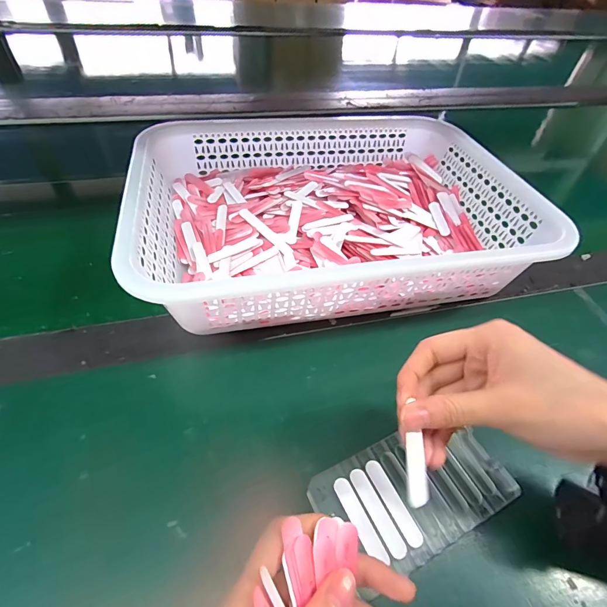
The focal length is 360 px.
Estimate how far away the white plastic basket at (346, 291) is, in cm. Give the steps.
Edge pixels: (111, 248), (579, 231)
Real span ≈ 46.7 cm
Span in pixels = √((579 − 111)² + (248 − 231)²) = 468 px
Distance = focal length × real span ÷ span in pixels = 360 × 46.7 ÷ 468 = 35.9 cm
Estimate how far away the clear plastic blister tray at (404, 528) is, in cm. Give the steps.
Edge pixels: (362, 550), (493, 458)
Real span ≈ 10.3 cm
Span in pixels = √((493 − 362)² + (550 − 458)²) = 160 px
Distance = focal length × real span ÷ span in pixels = 360 × 10.3 ÷ 160 = 23.2 cm
